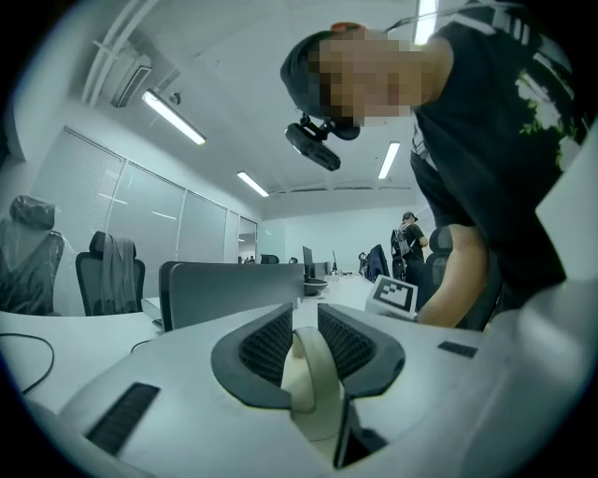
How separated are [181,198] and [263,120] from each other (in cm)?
207.1

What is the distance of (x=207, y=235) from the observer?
8.542 ft

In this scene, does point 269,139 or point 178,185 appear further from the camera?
point 269,139

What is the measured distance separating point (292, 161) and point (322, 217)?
1889mm

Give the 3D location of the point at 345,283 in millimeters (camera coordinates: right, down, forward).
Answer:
(494, 546, 1558)

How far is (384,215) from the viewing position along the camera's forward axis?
3.964 meters

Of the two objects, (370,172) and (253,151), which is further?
(370,172)

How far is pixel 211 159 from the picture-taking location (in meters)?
2.643

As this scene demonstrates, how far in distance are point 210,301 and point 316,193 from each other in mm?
4659

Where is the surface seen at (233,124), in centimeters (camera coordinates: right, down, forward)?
(-128.0, -206.5, 202.6)

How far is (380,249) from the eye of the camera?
1597mm

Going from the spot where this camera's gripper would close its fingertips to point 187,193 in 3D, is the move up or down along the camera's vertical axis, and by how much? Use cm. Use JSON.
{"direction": "up", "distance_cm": 85.8}

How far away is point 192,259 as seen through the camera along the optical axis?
2.211 meters

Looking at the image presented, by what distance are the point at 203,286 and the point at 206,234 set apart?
2945 millimetres

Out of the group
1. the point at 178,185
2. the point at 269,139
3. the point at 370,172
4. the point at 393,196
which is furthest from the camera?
the point at 393,196

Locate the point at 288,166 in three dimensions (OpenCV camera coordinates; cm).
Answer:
(-39.0, -188.5, 354.1)

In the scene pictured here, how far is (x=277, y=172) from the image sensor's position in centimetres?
366.2

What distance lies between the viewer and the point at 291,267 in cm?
69.1

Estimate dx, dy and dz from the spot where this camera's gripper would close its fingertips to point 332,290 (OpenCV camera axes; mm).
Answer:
(251, 426, 1071)

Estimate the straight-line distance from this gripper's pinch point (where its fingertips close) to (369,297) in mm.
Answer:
109

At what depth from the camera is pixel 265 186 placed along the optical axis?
4453mm

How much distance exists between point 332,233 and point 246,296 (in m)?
3.986

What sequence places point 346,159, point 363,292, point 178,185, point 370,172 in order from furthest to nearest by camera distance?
point 370,172 → point 346,159 → point 178,185 → point 363,292

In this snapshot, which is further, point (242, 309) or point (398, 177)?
point (398, 177)

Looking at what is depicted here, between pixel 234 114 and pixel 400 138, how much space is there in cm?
335.2

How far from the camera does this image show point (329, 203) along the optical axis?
4.414 meters

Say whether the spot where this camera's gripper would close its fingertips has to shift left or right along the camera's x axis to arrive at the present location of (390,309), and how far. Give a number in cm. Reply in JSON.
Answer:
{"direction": "right", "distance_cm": 10.1}
